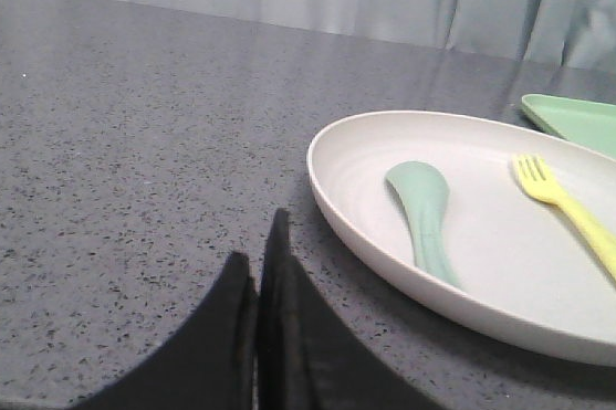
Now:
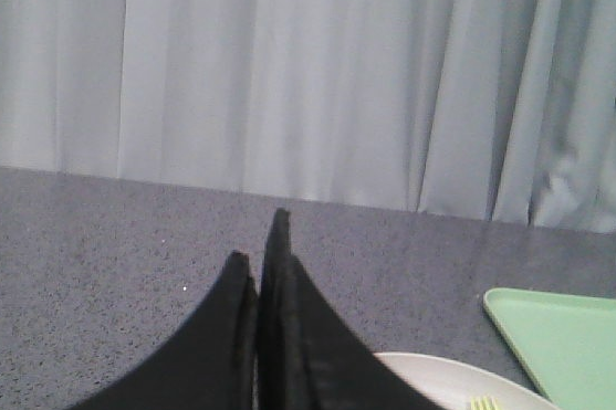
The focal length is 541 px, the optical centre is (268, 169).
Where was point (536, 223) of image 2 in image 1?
[571, 64]
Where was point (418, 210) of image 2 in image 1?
[447, 46]
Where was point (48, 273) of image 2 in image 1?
[56, 55]
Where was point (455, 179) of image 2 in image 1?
[489, 11]
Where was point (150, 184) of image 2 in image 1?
[161, 9]
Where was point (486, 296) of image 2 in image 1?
[523, 98]
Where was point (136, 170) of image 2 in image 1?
out of view
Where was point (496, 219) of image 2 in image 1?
[528, 58]
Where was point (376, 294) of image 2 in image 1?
[406, 96]
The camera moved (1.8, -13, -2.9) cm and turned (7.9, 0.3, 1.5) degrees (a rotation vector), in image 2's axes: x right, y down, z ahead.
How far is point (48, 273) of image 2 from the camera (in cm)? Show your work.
In image 1: (56, 55)
Lens distortion: small
Without the rotation = (56, 55) rotated by (-7.9, -0.3, -1.5) degrees = (55, 137)
Shift in y = 137 - 273 = -136 px
Pixels from centre = 137 - 169 = -32 px
Depth = (focal length * move down - pixels from centre * move ahead) / shift = (541 * (-13) - (-32) * (-2.9)) / (-136) = (-7033 - 92.8) / (-136) = -7125.8 / (-136) = 52.4 cm
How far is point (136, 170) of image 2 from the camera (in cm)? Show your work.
In image 1: out of view, so can't triangulate
Depth by eye ~ 79.3 cm
